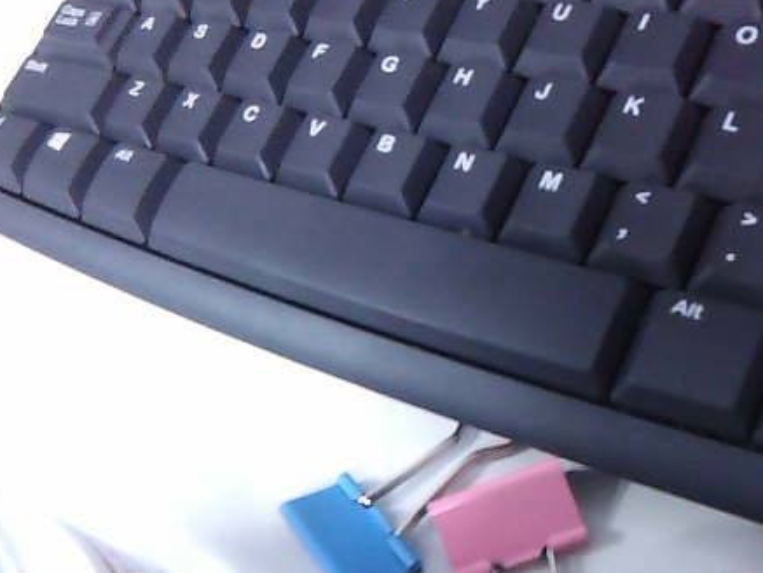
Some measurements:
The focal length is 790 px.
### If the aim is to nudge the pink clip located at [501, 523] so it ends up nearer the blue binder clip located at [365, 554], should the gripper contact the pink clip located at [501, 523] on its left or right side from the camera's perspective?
right

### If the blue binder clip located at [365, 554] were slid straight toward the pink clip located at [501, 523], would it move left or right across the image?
right

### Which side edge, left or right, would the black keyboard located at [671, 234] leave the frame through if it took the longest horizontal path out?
left

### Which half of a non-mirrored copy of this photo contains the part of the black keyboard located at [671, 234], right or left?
right

